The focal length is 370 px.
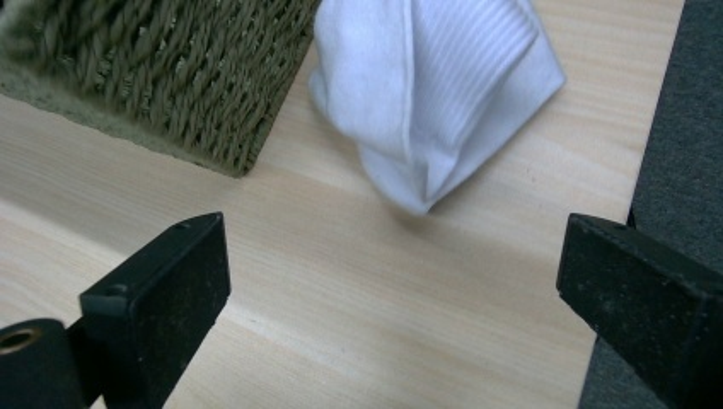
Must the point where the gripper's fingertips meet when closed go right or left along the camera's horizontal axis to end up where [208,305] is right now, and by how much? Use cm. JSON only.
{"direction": "left", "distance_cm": 4.2}

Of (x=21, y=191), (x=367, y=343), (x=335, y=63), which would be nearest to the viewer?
(x=335, y=63)

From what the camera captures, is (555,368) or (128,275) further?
(555,368)

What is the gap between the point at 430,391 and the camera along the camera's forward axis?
16.0 centimetres

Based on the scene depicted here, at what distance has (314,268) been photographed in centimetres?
18.0

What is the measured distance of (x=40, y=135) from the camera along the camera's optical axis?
0.225 m

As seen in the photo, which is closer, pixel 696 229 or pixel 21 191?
pixel 21 191

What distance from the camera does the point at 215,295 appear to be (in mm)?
84

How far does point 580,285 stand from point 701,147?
887mm

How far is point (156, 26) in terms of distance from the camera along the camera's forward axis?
11.7 cm

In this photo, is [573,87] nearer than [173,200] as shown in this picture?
Yes

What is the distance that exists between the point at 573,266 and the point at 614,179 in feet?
0.341

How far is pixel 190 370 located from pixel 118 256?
0.074 m

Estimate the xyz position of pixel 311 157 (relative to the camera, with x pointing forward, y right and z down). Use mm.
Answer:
(193, -26, -24)

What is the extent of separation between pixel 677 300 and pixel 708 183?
0.884 meters

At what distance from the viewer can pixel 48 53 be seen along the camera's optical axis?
92 millimetres

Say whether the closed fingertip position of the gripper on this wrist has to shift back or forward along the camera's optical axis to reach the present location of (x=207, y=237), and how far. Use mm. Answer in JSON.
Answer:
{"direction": "back", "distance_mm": 33}

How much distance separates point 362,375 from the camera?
166 mm

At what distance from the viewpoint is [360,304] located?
173 mm

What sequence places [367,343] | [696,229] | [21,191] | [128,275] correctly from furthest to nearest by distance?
1. [696,229]
2. [21,191]
3. [367,343]
4. [128,275]

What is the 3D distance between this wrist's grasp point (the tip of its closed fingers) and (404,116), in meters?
0.044

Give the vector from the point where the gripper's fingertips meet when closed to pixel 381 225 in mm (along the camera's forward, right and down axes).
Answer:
(67, 1, 4)

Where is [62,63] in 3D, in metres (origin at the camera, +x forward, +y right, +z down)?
(0.096, -0.078, -0.036)

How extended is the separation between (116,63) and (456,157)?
4.68 inches

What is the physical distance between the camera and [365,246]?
0.178m

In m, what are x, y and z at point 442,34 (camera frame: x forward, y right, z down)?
(0.131, 0.029, -0.060)

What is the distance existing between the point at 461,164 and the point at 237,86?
4.11 inches
